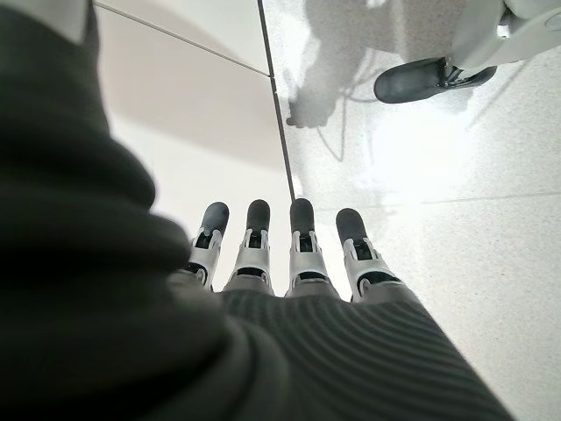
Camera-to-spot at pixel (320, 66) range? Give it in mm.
Depth: 511 mm.
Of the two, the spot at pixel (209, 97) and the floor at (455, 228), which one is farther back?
The farther one is the floor at (455, 228).
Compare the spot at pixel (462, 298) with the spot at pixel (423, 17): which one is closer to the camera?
It's the spot at pixel (423, 17).
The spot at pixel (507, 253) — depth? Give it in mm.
Its depth is about 465 mm.
